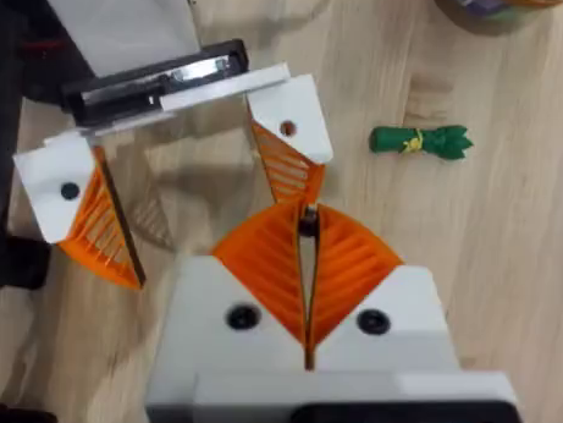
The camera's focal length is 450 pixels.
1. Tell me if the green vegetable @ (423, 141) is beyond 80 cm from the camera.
no
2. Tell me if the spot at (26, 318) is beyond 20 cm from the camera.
yes
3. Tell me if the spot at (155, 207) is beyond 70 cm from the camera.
no
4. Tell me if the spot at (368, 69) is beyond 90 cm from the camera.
no
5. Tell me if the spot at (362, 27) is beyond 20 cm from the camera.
yes
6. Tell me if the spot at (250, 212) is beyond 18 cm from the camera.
yes
